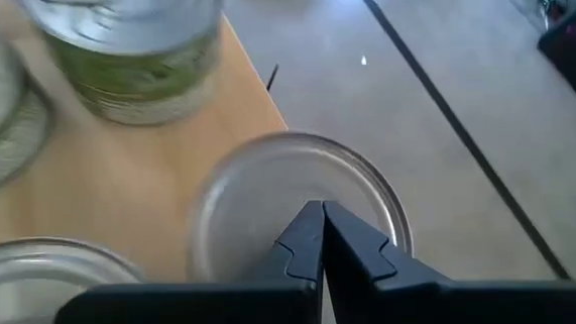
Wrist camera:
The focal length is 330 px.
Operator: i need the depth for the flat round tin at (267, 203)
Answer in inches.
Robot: 4.6 in
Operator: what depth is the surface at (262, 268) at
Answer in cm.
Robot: 6.4 cm
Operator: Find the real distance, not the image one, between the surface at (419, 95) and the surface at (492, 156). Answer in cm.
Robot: 49.1 cm
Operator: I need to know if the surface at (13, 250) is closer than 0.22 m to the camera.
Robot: yes
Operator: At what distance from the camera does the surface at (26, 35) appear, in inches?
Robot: 7.5 in
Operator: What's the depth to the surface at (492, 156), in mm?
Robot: 1647 mm
